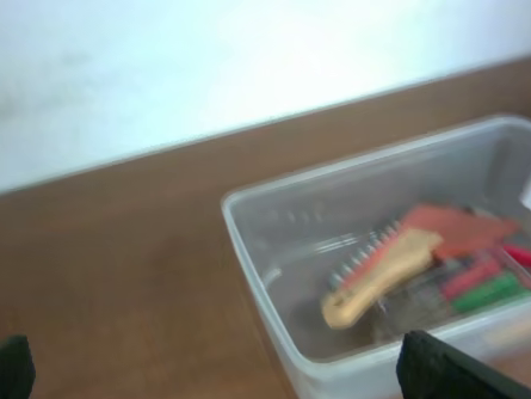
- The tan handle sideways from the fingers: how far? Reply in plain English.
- It's 16.9 cm right.
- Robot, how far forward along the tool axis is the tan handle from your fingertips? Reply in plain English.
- Around 22.4 cm forward.
